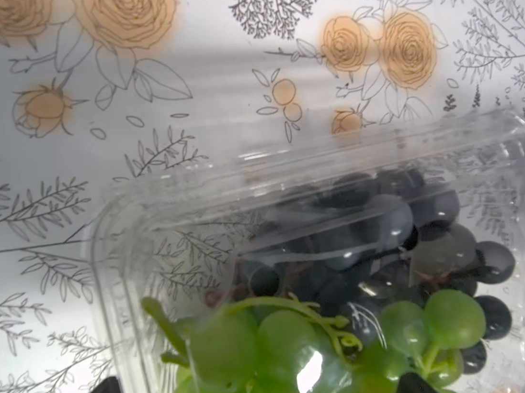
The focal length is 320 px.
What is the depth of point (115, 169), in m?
0.139
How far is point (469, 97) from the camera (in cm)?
19.8
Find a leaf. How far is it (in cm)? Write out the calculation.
Pixel: (74, 43)
Opposite edges: (55, 55), (85, 32)
Span in pixels = √((85 − 55)² + (55 − 32)²) = 38 px
True span ≈ 1.5 cm
Distance = focal length × true span / span in pixels = 320 × 1.5 / 38 = 12.6 cm
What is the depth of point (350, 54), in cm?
17.1
